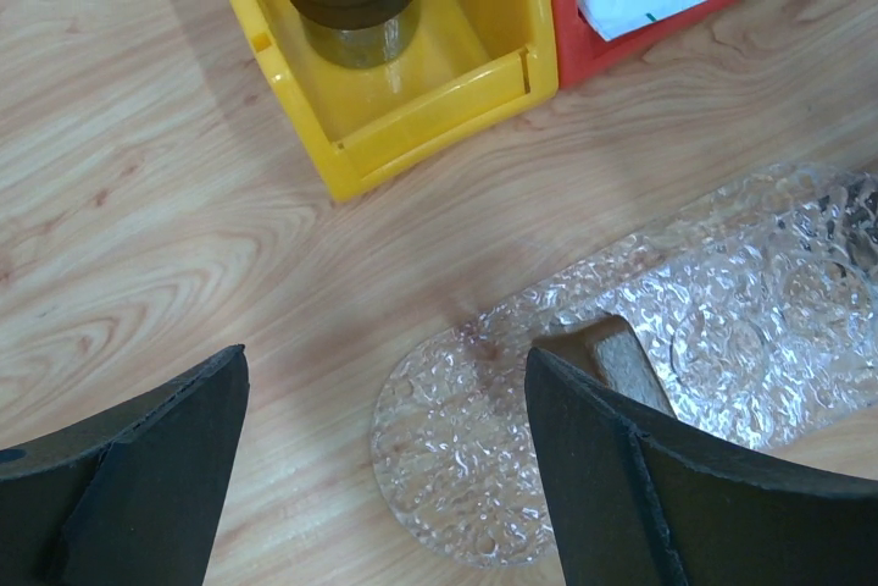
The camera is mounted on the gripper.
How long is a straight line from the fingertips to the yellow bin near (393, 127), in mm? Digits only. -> 127
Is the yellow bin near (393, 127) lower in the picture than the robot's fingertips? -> no
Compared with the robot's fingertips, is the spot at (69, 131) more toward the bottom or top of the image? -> top
